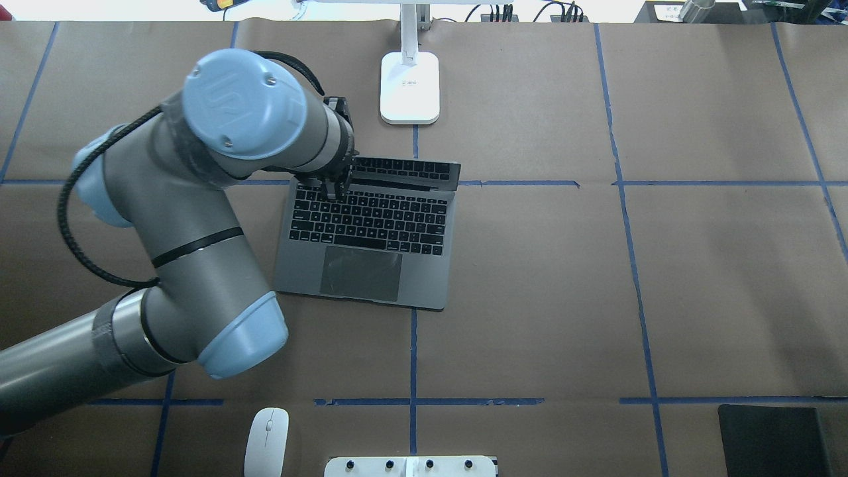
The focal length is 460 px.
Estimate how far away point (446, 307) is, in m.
0.81
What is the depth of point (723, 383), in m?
0.77
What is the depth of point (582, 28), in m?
1.03
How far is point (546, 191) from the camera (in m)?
0.89
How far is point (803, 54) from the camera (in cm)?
102.4
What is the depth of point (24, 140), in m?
0.92
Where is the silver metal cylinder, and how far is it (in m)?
(693, 11), 1.076 m
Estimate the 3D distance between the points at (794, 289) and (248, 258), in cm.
92.1
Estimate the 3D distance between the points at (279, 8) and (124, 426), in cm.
100.3
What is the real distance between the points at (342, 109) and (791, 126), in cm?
93.3
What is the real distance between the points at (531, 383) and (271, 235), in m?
0.53
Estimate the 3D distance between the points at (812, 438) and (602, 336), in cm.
34.7
